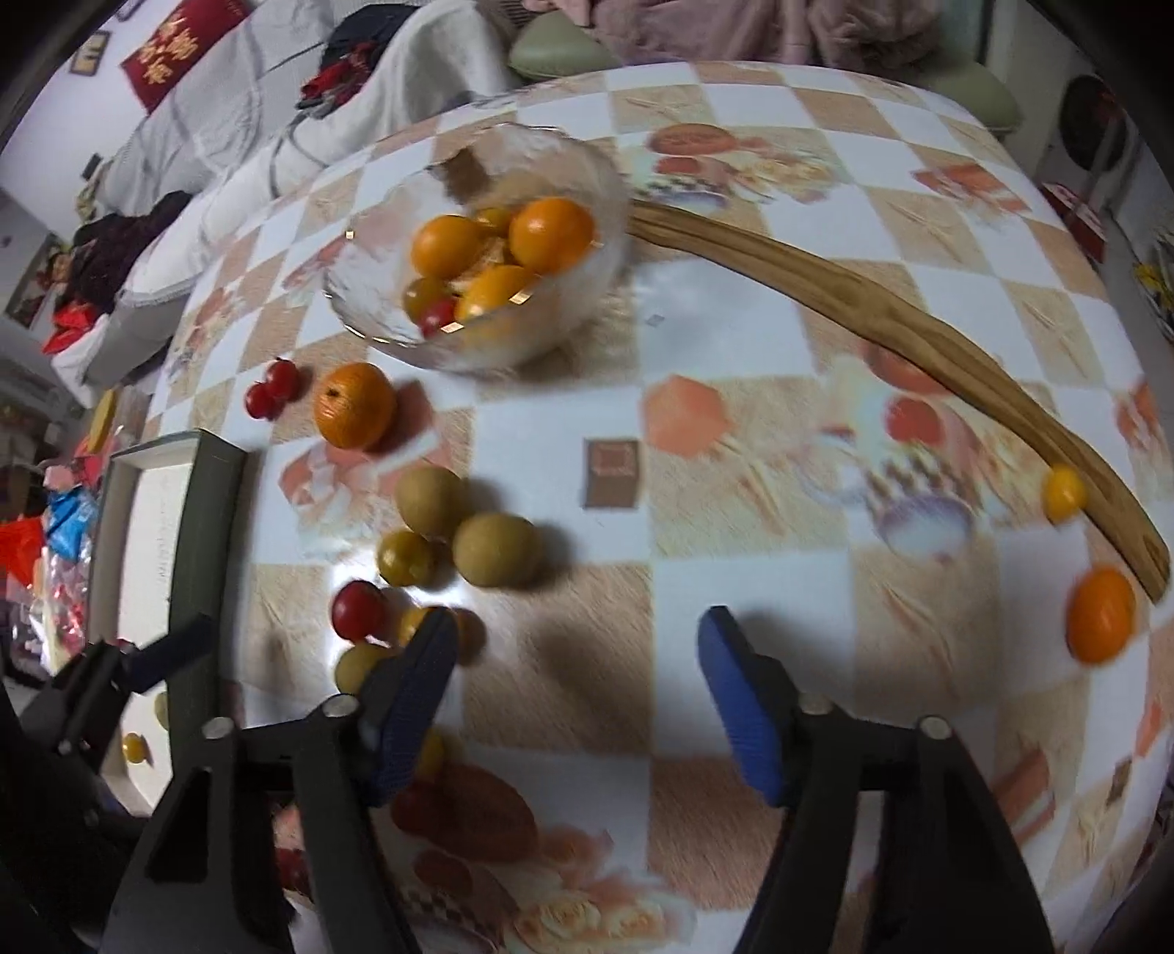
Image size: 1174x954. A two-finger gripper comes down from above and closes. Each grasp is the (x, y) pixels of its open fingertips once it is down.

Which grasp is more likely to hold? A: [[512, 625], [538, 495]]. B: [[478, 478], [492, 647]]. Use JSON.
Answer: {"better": "A", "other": "blocked"}

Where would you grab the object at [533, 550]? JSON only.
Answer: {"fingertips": [[481, 623], [533, 490]]}

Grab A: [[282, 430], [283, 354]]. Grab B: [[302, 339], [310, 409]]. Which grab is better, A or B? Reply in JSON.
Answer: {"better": "A", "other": "slips"}

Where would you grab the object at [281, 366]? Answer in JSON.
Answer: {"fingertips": [[276, 358], [279, 437]]}

